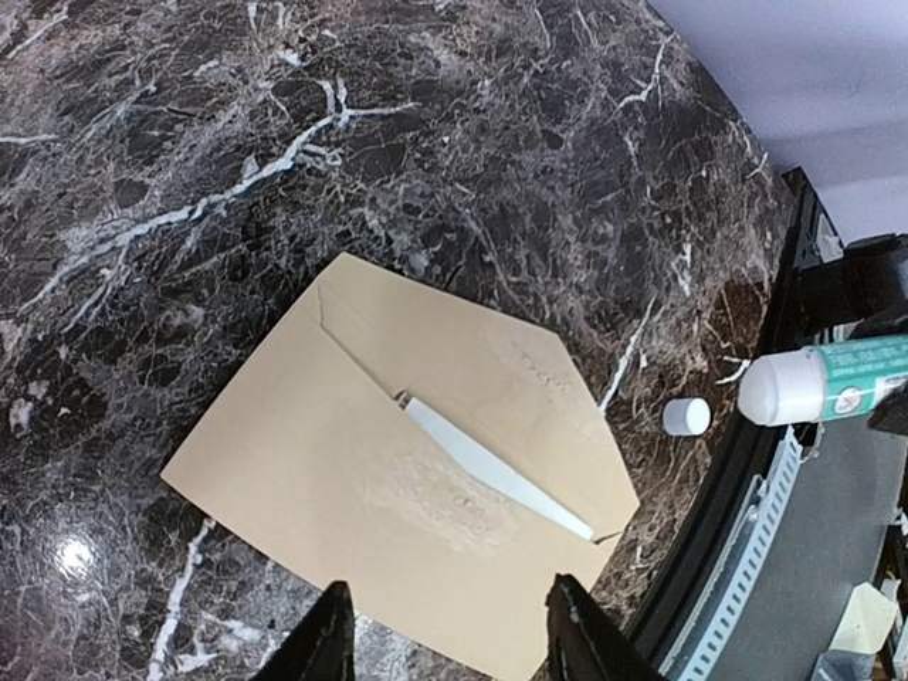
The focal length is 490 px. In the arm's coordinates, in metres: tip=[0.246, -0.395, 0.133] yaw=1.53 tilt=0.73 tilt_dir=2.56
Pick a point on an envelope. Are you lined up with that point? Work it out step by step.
Envelope: at (307, 460)
Spot straight below the gripper: (335, 516)
Error right in the picture ~ -0.012 m
Error up in the picture ~ 0.026 m
Picture right, in the arm's axes = (cos(yaw), sin(yaw)) = (cos(1.53), sin(1.53)) = (0.041, 0.999)
Picture up, in the arm's axes = (-sin(yaw), cos(yaw)) = (-0.999, 0.041)
Move = error right * picture right + error up * picture up = -0.012 * (0.041, 0.999) + 0.026 * (-0.999, 0.041) = (-0.026, -0.011) m
New position = tip + move = (0.246, -0.395) + (-0.026, -0.011) = (0.220, -0.406) m
Length of the move = sqrt((-0.026)**2 + (-0.011)**2) = 0.028 m
Lined up (within 0.02 m)? 0.028 >= 0.02, so no
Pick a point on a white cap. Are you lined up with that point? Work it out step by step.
White cap: at (685, 417)
Spot straight below the gripper: (335, 516)
Error right in the picture ~ 0.208 m
Error up in the picture ~ 0.040 m
Picture right, in the arm's axes = (cos(yaw), sin(yaw)) = (cos(1.53), sin(1.53)) = (0.041, 0.999)
Picture up, in the arm's axes = (-sin(yaw), cos(yaw)) = (-0.999, 0.041)
Move = error right * picture right + error up * picture up = 0.208 * (0.041, 0.999) + 0.040 * (-0.999, 0.041) = (-0.031, 0.209) m
New position = tip + move = (0.246, -0.395) + (-0.031, 0.209) = (0.215, -0.186) m
Length of the move = sqrt((-0.031)**2 + 0.209**2) = 0.211 m
Lined up (within 0.02 m)? 0.211 >= 0.02, so no
